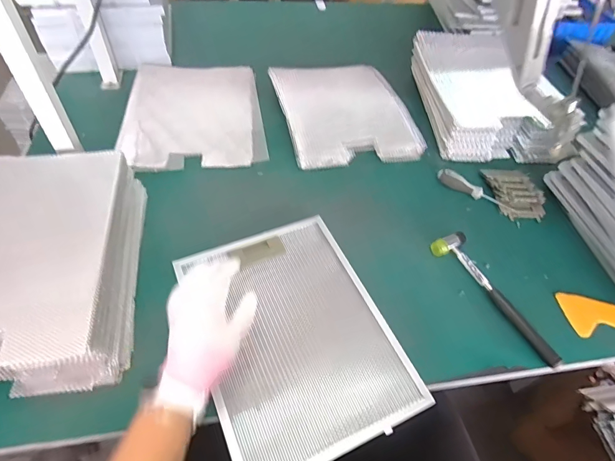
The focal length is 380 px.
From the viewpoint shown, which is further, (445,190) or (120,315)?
(445,190)

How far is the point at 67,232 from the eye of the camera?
0.626 metres

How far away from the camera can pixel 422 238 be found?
0.678 m

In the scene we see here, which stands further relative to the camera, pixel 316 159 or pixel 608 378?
pixel 608 378

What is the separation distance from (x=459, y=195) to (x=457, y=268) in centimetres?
17.3

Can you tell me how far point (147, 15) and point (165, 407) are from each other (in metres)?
0.806

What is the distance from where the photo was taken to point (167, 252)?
2.424 feet

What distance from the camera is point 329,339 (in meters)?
0.552

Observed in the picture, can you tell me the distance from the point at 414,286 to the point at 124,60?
2.673ft

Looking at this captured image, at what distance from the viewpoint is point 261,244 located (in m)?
0.631

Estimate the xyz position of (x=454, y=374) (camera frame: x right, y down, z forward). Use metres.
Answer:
(0.236, 0.230, 0.617)

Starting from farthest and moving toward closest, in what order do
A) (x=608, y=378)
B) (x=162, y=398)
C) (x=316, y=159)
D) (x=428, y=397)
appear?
(x=608, y=378), (x=316, y=159), (x=428, y=397), (x=162, y=398)

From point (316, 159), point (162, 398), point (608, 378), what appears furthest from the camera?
point (608, 378)

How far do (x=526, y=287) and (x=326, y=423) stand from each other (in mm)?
400

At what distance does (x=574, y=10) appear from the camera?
1035 mm

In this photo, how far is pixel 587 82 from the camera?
986 millimetres

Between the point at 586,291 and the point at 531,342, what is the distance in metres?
0.163

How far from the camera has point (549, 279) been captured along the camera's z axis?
0.640m

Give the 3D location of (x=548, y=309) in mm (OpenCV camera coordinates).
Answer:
(382, 126, 611)

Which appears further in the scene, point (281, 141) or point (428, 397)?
point (281, 141)

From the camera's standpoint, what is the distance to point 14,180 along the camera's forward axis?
1.906ft

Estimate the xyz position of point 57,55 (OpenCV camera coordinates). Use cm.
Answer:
(-54.9, -38.3, 84.4)

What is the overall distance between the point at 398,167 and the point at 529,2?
470 mm
